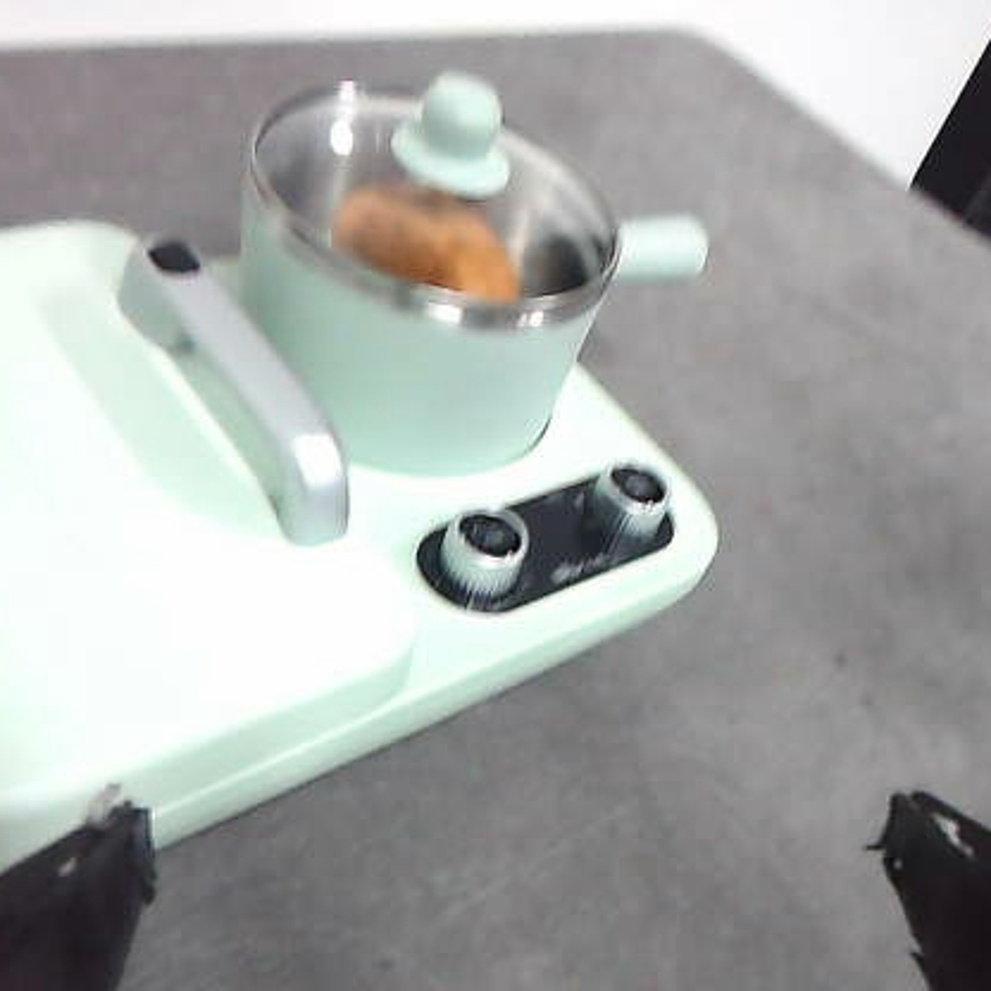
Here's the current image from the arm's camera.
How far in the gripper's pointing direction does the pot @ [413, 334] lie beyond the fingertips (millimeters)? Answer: 313 millimeters
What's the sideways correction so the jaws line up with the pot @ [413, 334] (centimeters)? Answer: left by 4.3 centimeters
